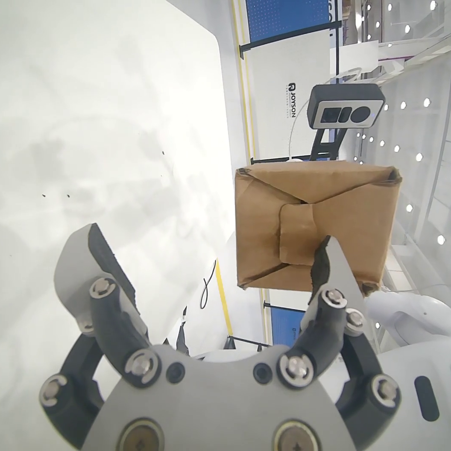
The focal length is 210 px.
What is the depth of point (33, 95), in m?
0.182
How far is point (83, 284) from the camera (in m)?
0.078
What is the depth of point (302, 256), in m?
0.129
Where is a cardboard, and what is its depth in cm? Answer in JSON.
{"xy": [288, 206], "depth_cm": 12.1}
